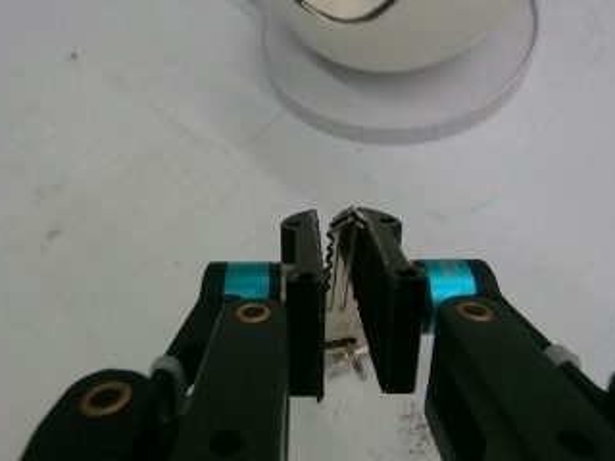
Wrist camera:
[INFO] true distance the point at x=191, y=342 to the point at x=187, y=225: 170 mm.
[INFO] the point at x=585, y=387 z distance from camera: 64 mm.
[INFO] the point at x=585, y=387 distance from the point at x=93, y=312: 222 mm.
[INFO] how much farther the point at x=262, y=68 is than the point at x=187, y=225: 40 mm.
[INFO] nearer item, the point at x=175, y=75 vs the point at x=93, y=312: The point at x=93, y=312.
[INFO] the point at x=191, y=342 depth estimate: 73 mm.
